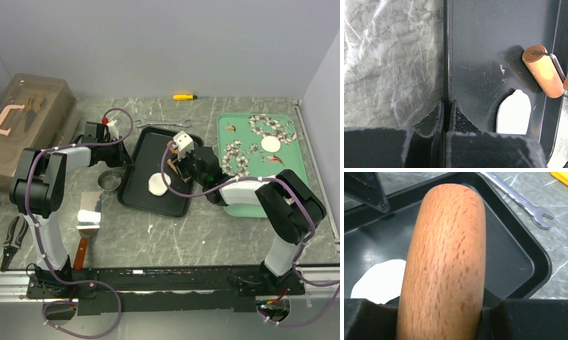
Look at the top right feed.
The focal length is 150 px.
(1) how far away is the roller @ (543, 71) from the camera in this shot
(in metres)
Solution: Maybe 0.201 metres.
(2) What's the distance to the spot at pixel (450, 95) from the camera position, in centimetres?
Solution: Maybe 14.4 centimetres.
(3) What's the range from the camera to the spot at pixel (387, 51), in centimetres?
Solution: Approximately 11.9 centimetres.
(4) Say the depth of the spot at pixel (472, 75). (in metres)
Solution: 0.170 metres.
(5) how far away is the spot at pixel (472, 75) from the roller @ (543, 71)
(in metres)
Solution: My estimate is 0.105 metres.
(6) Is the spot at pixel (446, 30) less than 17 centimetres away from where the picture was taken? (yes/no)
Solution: Yes
